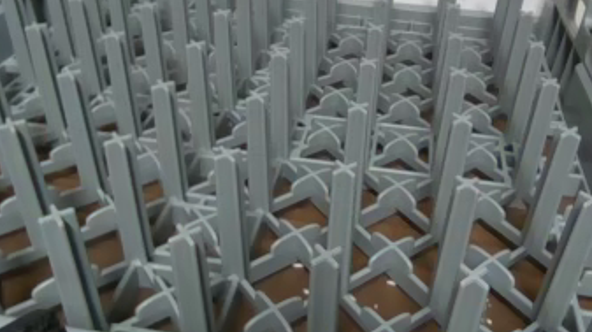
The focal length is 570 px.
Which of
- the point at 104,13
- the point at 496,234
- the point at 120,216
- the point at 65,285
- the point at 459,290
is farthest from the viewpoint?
the point at 104,13

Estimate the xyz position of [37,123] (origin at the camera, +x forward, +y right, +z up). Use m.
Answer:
(0.409, -0.180, 0.030)

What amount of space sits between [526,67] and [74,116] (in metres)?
0.309

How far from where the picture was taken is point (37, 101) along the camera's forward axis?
433 millimetres

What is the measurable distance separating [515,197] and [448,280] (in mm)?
123

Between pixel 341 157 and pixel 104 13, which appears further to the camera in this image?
pixel 104 13

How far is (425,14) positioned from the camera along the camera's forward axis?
1.830 ft

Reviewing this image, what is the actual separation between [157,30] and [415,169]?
25.4cm

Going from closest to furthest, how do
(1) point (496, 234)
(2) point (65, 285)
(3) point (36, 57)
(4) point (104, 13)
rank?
(2) point (65, 285)
(1) point (496, 234)
(3) point (36, 57)
(4) point (104, 13)

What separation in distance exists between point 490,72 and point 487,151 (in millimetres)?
131

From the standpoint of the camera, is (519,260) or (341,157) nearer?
(519,260)

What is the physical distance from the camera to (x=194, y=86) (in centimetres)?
36.1

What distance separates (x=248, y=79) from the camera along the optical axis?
46.7 cm

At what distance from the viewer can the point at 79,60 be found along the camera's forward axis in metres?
0.448

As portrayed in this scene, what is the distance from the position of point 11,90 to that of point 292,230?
270 millimetres

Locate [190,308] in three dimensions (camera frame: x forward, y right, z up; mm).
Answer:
(232, -41, -56)

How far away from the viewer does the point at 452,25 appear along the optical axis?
0.493 m

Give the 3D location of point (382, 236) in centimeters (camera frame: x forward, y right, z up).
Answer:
(31.2, 4.7, -3.8)

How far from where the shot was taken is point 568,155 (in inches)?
11.47

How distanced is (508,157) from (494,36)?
6.91 inches

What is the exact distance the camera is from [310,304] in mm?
220

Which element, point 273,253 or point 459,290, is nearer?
point 459,290

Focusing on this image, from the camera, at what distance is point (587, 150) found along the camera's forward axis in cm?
37.0
